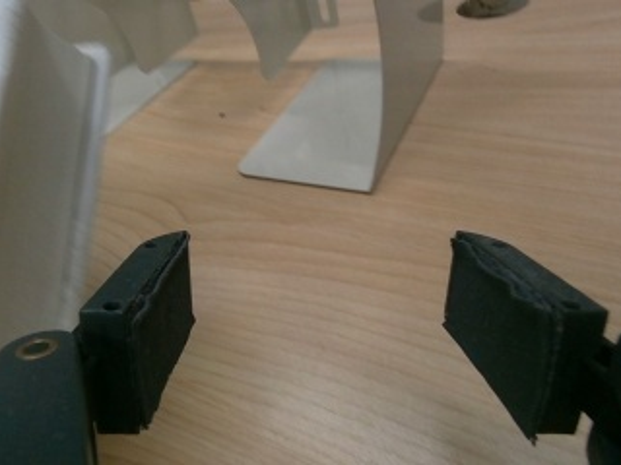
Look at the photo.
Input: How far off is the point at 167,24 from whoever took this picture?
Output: 0.323 metres
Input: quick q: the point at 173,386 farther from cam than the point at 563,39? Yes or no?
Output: no
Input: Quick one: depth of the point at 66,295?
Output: 0.121 metres
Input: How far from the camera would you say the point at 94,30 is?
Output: 0.368 metres
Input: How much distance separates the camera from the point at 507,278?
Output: 0.081 metres
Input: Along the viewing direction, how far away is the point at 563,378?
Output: 0.070 metres
